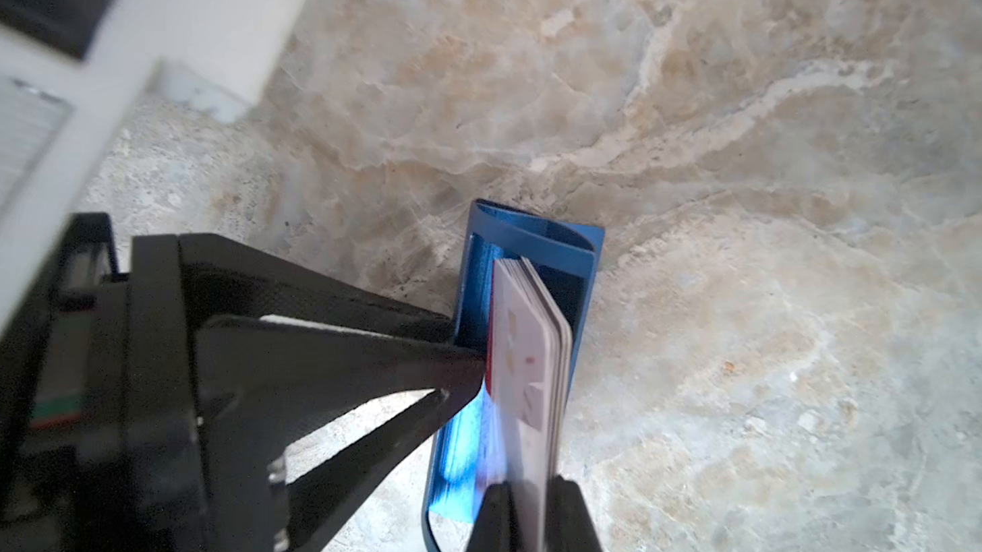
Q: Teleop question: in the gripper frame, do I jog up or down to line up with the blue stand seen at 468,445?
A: down
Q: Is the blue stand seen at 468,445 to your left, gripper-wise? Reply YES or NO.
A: YES
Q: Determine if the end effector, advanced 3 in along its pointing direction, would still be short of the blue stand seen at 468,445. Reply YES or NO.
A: NO
